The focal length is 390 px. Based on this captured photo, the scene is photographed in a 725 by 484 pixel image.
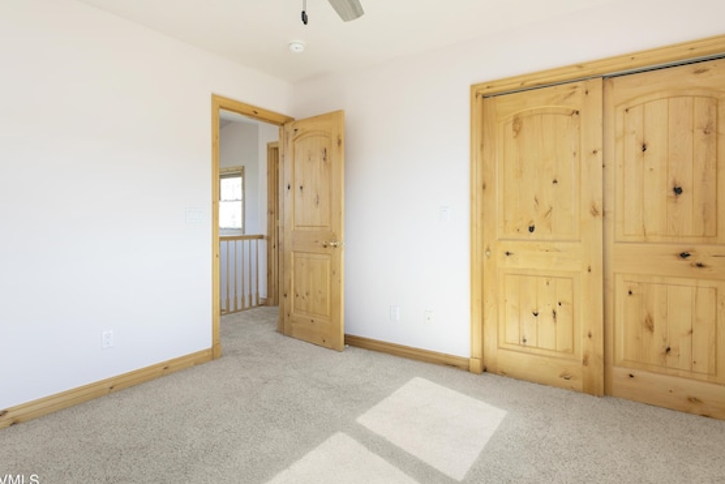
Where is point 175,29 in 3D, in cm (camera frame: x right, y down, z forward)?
(-136, -155, 279)

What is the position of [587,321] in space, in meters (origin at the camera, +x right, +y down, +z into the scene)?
(1.48, 0.52, 2.60)

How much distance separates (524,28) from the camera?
2.71 m

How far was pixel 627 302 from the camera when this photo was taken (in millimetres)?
2510

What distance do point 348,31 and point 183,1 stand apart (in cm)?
111

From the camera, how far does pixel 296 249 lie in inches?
151

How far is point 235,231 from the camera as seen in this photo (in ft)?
21.4

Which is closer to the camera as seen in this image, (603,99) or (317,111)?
(603,99)

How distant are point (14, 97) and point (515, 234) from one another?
324 cm

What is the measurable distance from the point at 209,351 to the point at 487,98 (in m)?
2.98

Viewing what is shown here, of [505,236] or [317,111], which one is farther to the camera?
[317,111]

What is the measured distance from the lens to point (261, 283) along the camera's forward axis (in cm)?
549

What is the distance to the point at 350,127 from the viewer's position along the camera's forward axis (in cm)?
362

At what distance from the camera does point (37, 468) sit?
184cm

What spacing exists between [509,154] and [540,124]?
282 millimetres

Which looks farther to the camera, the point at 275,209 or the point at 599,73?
the point at 275,209

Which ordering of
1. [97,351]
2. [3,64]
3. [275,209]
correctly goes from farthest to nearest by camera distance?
[275,209] > [97,351] > [3,64]

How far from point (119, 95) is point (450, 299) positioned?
9.19 feet

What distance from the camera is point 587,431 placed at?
2.15 metres

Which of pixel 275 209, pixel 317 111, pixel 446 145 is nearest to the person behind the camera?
pixel 446 145

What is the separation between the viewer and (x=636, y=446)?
2.00 m

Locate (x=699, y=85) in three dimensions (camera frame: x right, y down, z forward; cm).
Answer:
(195, -91, 224)

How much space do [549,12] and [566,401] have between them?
252cm
